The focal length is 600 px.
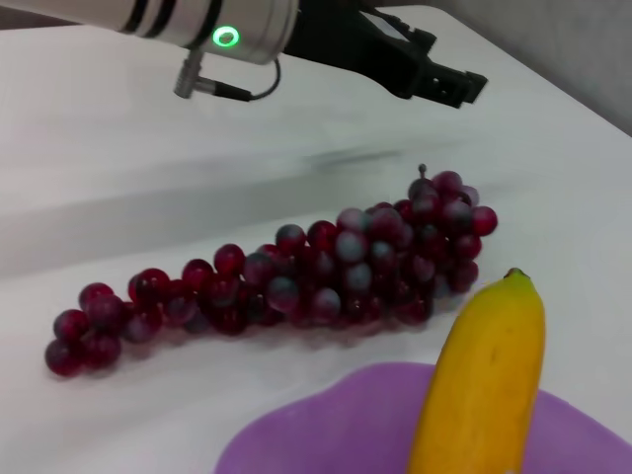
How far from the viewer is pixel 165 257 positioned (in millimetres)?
401

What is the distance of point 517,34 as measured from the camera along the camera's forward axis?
73.3 cm

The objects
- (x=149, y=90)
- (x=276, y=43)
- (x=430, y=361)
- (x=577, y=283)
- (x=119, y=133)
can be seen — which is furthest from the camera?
(x=149, y=90)

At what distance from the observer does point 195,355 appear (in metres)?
0.344

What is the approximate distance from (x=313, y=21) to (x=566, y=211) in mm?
289

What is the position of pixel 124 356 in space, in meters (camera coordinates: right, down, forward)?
(-0.111, 0.066, 0.337)

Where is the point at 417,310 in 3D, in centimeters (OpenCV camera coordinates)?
(5.7, 4.4, 36.4)

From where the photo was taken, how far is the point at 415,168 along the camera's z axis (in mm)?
524

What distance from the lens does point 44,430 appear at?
299 mm

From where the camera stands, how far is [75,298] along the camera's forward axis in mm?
365

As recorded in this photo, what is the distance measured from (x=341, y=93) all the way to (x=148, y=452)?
0.418m

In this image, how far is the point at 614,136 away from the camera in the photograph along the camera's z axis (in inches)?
23.90

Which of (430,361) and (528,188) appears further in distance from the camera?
(528,188)

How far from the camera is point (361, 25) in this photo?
0.340 meters

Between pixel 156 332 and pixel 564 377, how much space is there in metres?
0.244

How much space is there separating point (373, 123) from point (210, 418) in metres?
0.345

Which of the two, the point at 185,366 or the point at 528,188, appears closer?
the point at 185,366
